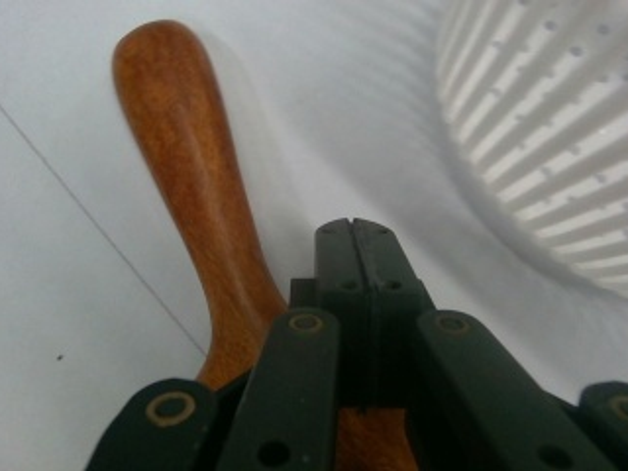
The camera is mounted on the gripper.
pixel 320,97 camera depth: 5.5 inches.
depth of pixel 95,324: 5.2 inches.
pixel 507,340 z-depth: 5.0 inches.
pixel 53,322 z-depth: 5.2 inches.
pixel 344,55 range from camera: 5.6 inches.
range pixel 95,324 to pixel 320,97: 4.0 inches.
